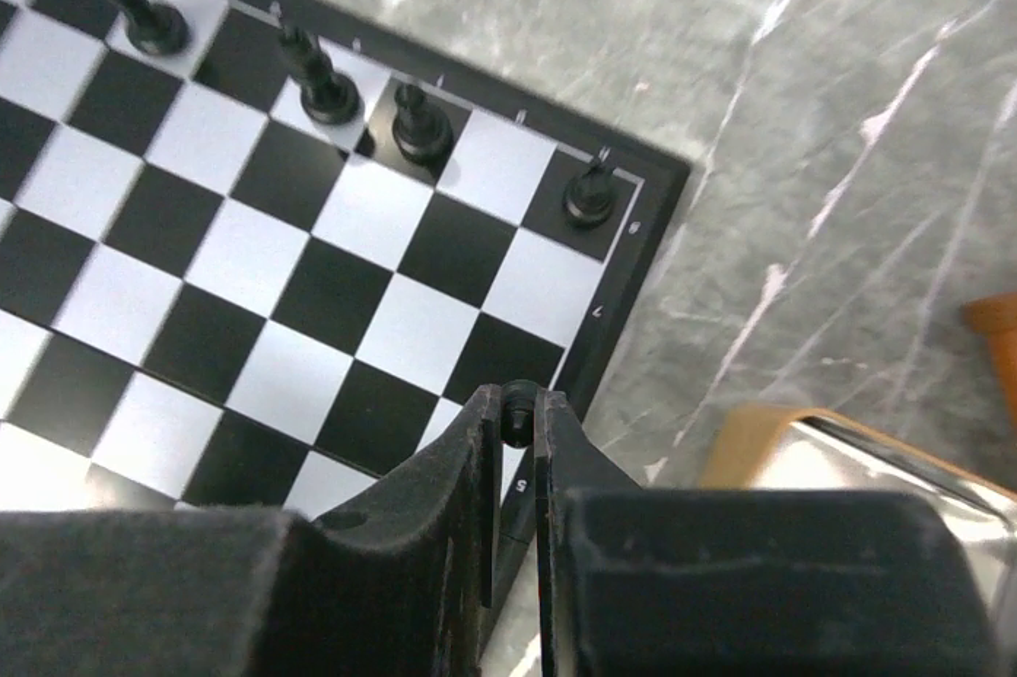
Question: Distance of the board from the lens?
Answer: 211 millimetres

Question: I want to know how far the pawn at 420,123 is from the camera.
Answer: 203 millimetres

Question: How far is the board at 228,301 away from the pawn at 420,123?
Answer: 88 millimetres

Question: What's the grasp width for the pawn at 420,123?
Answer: 18 millimetres

